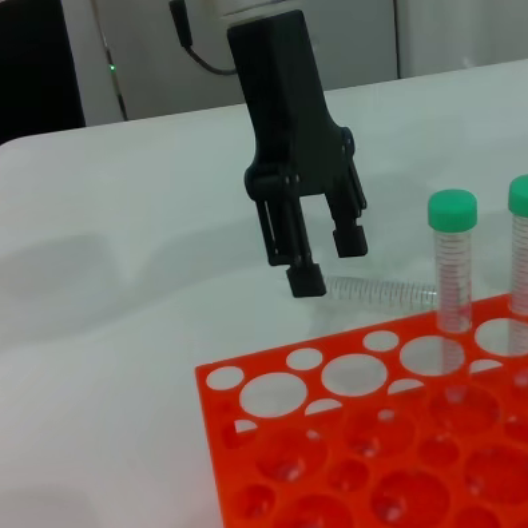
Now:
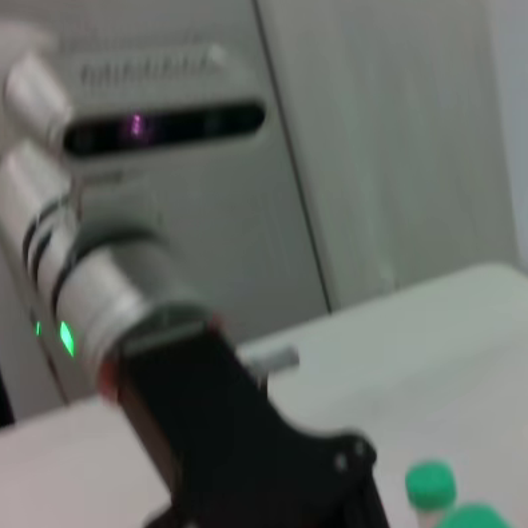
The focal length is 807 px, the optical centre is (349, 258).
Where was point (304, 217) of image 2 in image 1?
out of view
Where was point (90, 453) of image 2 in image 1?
[175, 160]
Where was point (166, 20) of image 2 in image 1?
out of view
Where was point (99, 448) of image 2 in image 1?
[184, 157]
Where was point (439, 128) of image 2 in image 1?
out of view
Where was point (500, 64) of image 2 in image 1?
out of view
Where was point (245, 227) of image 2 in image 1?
out of view
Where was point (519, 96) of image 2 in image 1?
out of view
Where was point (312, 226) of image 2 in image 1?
[399, 2]
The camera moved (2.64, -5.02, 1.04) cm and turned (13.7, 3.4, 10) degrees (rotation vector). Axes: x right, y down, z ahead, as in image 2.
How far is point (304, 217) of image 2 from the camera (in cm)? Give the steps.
Match in image 1: out of view, so can't triangulate
Estimated depth ≈ 179.2 cm
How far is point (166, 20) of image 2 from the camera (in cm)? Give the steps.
Match in image 1: out of view, so can't triangulate
Estimated depth ≈ 157.5 cm
